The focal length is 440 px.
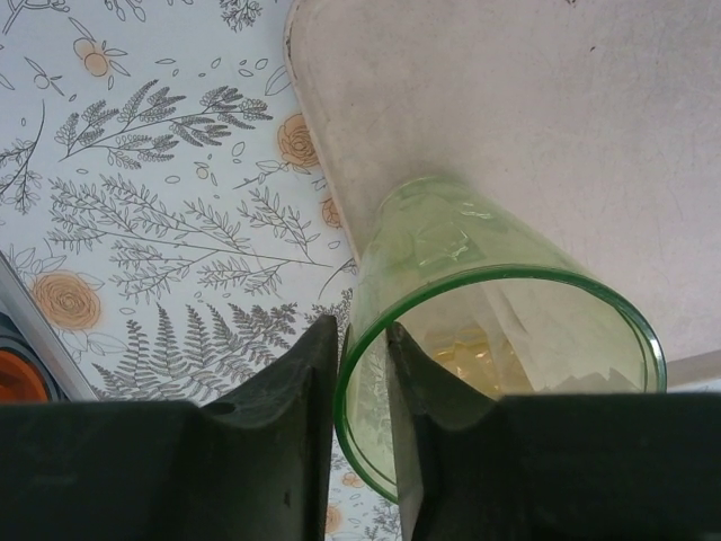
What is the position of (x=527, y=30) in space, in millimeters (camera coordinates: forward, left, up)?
(198, -78, 109)

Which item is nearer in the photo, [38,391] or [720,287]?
[720,287]

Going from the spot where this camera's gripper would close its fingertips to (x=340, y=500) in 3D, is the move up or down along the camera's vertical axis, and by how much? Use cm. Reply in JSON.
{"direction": "down", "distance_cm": 15.6}

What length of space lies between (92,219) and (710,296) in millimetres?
354

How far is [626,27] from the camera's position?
0.646 feet

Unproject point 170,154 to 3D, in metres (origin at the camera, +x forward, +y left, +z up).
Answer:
(0.226, 0.096, 0.060)

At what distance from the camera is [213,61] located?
0.681 ft

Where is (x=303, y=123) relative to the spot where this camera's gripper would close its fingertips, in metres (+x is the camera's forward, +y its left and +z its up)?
(0.070, 0.027, 0.092)

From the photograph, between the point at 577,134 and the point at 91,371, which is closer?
the point at 577,134

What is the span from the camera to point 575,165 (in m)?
0.223

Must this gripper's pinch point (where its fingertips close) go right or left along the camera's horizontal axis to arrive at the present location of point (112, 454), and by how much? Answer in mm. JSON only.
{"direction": "left", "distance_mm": 19}

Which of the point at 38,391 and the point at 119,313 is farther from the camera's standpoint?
the point at 38,391

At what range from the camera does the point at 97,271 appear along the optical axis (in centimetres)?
25.5

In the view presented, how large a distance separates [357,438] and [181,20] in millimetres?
196

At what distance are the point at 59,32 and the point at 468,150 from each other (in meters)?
0.201

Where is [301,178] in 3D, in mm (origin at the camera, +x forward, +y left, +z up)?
(231, 29, 48)

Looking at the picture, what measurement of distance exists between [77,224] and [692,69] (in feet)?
1.054

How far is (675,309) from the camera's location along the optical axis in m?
0.257

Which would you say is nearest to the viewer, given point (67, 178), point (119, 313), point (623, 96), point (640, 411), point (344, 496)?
point (640, 411)

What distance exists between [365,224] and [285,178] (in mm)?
48

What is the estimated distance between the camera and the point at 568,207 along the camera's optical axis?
23.2 cm

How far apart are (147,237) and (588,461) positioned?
25.5 centimetres

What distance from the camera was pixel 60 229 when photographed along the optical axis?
244 millimetres

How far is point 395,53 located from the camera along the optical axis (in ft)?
0.664

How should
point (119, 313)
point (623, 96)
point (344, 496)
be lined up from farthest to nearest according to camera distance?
point (344, 496) > point (119, 313) > point (623, 96)

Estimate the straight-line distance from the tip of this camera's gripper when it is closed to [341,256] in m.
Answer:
0.104

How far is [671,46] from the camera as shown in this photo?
0.656ft
